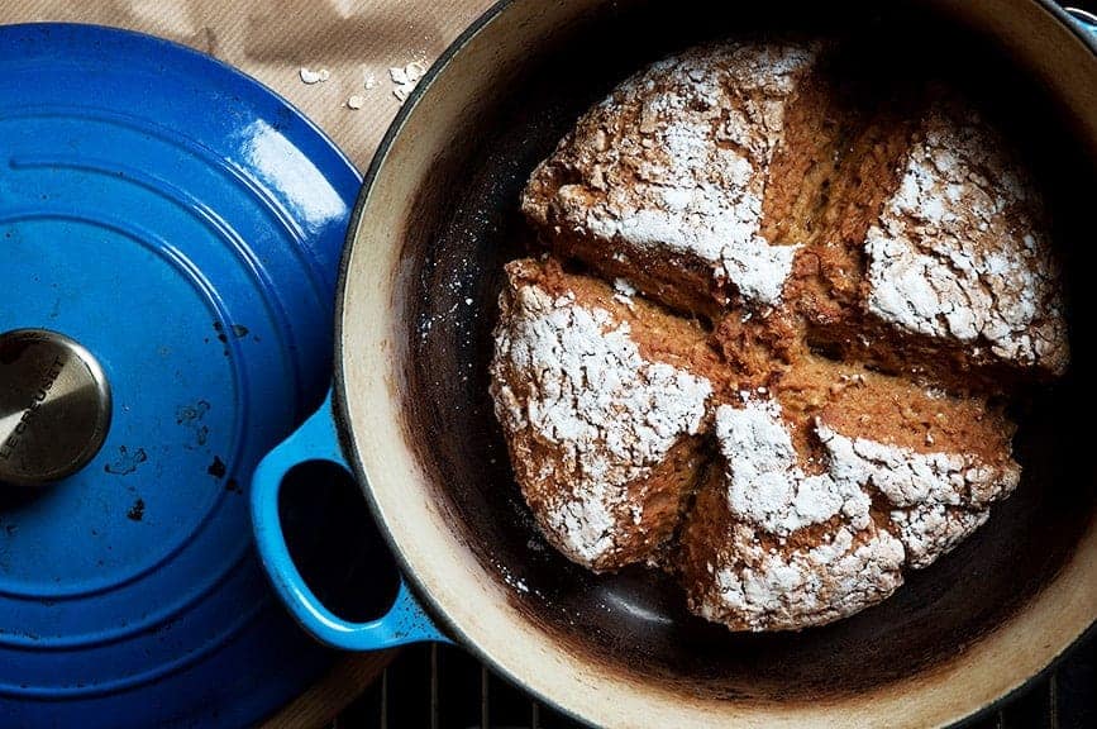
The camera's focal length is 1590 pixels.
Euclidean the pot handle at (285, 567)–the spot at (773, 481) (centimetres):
17
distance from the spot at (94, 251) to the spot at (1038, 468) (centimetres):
37
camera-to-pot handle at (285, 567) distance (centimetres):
55
